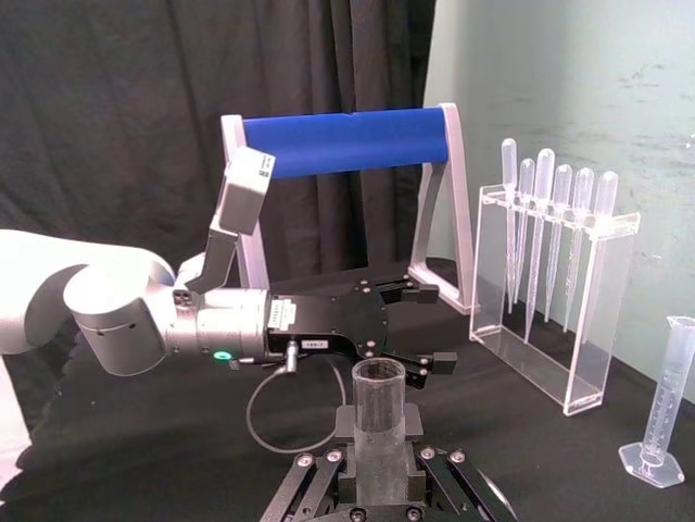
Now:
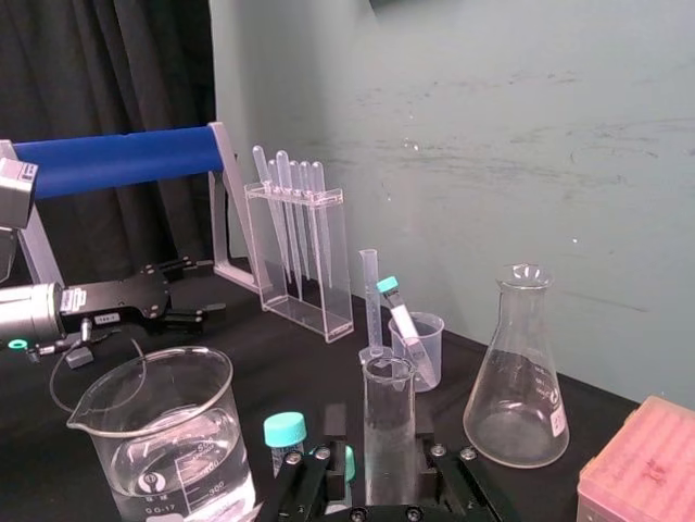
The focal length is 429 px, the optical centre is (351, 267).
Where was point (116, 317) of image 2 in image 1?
[325, 344]
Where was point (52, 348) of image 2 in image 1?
[251, 359]
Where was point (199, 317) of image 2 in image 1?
[423, 367]
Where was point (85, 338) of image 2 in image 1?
[290, 368]
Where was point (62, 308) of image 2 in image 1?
[270, 323]
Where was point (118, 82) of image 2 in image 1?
[337, 53]
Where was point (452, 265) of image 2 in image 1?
out of view
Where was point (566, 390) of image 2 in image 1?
out of view
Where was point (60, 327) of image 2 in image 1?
[265, 347]
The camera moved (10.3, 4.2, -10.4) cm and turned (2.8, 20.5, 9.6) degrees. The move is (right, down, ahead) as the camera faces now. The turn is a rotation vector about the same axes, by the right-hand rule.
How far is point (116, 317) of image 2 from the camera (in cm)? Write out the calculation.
Match in image 1: (325, 344)
Lens distortion: small
Corrected for the turn = (325, 344) rotated by (-2.8, -20.5, -9.6) degrees = (177, 391)
Parallax in y = 391 - 317 = 74 px
Pixels from centre = 391 - 267 = 124 px
Depth = (focal length * move down - pixels from centre * move ahead) / parallax = (429 * 4.2 - 124 * (-10.4)) / 74 = (1801.8 - (-1289.6)) / 74 = 3091.4 / 74 = 41.8 cm
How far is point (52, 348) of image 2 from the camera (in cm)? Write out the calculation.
Match in image 1: (251, 359)
Lens distortion: small
Corrected for the turn = (251, 359) rotated by (-2.8, -20.5, -9.6) degrees = (87, 431)
Parallax in y = 431 - 348 = 83 px
Pixels from centre = 431 - 267 = 164 px
Depth = (focal length * move down - pixels from centre * move ahead) / parallax = (429 * 4.2 - 164 * (-10.4)) / 83 = (1801.8 - (-1705.6)) / 83 = 3507.4 / 83 = 42.3 cm
